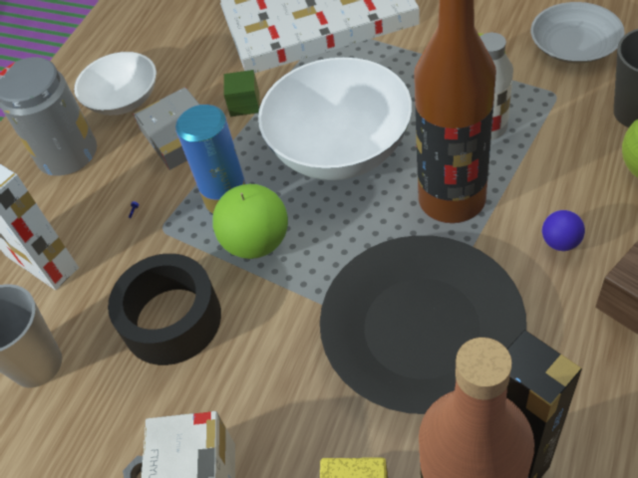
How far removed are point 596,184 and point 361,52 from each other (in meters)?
0.360

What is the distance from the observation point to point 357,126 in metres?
0.956

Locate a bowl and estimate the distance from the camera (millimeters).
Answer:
(116, 83), 1060 millimeters

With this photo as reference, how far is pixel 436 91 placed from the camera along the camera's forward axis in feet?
2.337

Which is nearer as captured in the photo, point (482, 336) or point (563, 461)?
point (563, 461)

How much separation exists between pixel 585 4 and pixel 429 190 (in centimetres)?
38.1

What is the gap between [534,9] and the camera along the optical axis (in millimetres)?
1051

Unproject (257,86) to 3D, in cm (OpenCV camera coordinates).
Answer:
(-7.9, -19.7, 100.9)

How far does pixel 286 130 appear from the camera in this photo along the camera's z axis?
3.091 feet

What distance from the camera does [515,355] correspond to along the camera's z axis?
1.792ft

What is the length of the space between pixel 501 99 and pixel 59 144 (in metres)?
0.518

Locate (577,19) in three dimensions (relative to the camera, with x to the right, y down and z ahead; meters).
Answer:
(0.336, -0.285, 1.015)

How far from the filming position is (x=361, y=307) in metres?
0.803

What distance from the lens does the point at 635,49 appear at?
2.903ft

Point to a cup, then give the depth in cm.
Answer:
[32,347], 74.9 cm

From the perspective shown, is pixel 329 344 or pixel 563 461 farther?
pixel 329 344

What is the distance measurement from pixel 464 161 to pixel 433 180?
4.6cm

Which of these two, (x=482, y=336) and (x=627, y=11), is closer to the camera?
(x=482, y=336)

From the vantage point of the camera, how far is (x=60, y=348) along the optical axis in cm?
82.7
